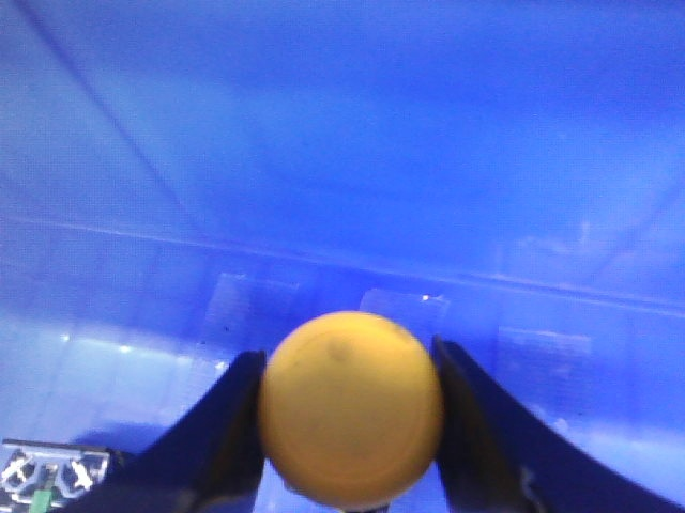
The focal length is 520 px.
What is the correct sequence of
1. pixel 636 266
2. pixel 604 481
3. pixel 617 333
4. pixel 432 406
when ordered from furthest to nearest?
1. pixel 617 333
2. pixel 636 266
3. pixel 432 406
4. pixel 604 481

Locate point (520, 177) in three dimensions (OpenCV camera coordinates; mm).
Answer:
(39, -15, 117)

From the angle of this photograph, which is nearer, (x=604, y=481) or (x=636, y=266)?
(x=604, y=481)

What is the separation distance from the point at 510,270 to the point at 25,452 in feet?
0.489

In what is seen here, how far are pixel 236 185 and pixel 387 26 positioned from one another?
77 mm

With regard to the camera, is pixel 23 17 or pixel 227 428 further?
pixel 23 17

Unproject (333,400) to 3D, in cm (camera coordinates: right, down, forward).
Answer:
(-0.2, 2.8, 9.4)

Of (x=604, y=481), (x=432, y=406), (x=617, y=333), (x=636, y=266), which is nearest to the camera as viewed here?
(x=604, y=481)

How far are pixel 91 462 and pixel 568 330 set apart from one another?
5.80 inches

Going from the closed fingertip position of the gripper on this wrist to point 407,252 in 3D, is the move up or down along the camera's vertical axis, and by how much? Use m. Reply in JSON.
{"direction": "up", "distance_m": 0.029}

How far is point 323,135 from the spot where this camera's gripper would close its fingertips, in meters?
0.057

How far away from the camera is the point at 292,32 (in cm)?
9.3

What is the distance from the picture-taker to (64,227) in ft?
0.659

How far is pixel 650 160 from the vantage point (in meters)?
0.103

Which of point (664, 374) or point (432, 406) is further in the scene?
point (664, 374)

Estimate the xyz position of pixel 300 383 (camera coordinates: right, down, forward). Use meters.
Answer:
(-0.008, 0.025, 0.096)

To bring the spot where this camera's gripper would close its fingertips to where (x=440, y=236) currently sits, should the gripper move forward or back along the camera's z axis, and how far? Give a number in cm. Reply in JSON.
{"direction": "forward", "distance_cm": 3.3}

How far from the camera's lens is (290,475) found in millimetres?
93

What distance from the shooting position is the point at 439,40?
0.087 meters

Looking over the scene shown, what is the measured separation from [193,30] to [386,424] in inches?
3.16

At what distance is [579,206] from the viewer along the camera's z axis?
0.122 m

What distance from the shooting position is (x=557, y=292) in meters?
0.169

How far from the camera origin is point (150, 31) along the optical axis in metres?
0.101

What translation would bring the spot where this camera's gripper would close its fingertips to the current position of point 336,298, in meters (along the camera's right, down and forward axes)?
(-0.004, -0.014, 0.061)

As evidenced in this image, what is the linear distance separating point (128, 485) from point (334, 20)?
7.6 cm

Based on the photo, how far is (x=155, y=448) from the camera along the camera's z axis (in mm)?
78
